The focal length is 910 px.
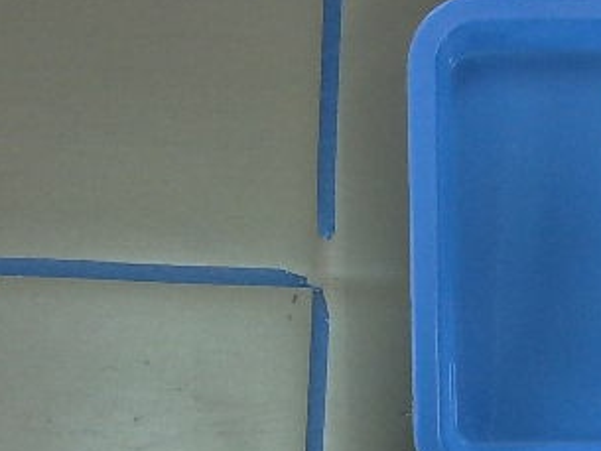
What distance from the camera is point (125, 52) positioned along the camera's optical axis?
1.727 feet

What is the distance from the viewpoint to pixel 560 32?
1.593ft

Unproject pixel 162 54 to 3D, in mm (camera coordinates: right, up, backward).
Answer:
(-76, 94, -524)

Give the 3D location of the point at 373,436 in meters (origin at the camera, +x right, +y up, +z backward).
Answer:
(0.041, -0.119, -0.506)

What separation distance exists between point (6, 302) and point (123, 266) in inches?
2.72

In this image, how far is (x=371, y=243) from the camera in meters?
0.51

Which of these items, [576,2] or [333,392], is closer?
[576,2]

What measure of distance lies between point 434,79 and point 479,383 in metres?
0.17

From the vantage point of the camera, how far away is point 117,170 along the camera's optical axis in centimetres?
52.5

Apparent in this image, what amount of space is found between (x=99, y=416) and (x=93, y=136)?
15.8 cm

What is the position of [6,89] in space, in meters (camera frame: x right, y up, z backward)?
(-0.163, 0.075, -0.532)

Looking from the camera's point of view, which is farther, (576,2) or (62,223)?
(62,223)

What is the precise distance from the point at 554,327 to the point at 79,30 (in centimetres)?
31.2

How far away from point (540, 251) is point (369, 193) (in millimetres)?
101

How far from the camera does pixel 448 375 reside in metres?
0.50

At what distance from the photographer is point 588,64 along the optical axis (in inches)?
19.65

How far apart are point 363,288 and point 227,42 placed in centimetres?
15.6

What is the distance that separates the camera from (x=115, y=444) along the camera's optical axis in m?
0.52

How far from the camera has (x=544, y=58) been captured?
501mm

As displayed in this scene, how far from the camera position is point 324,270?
1.678 ft
